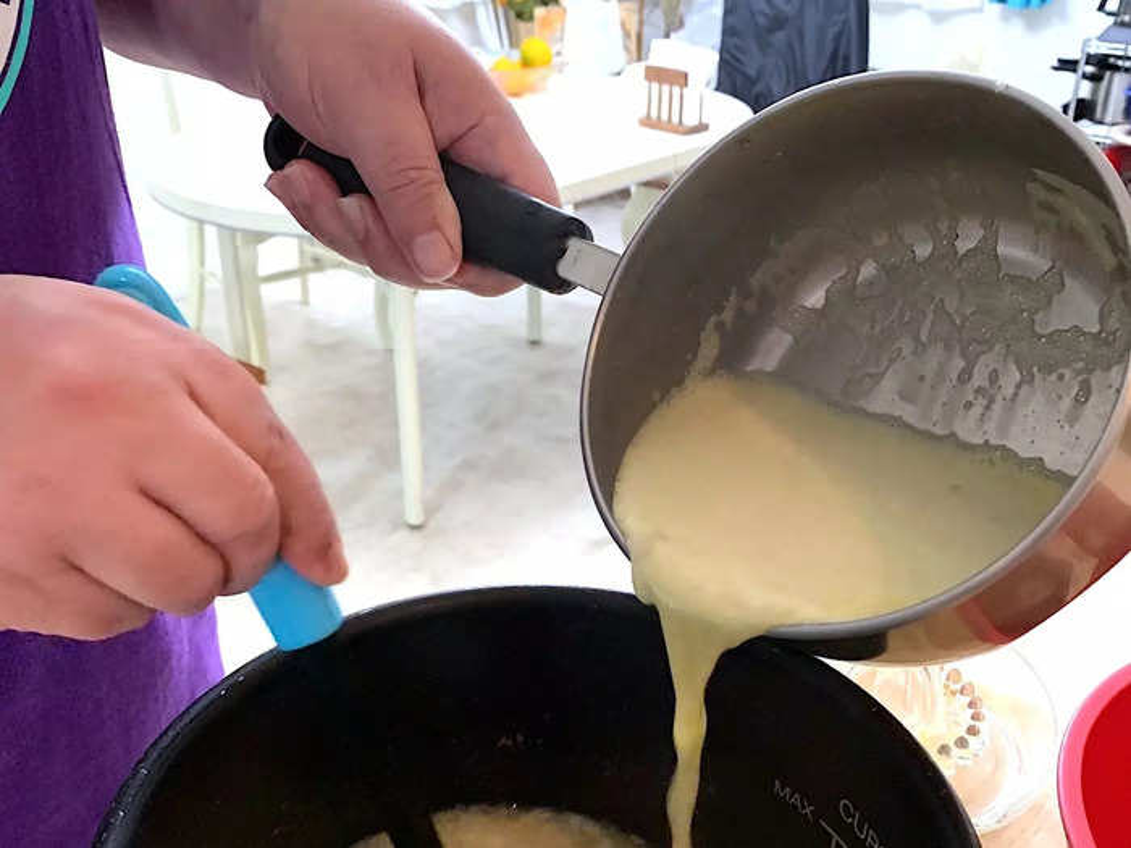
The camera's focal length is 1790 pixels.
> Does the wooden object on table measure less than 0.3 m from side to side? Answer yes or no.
Yes.
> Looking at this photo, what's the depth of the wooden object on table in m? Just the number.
4.12
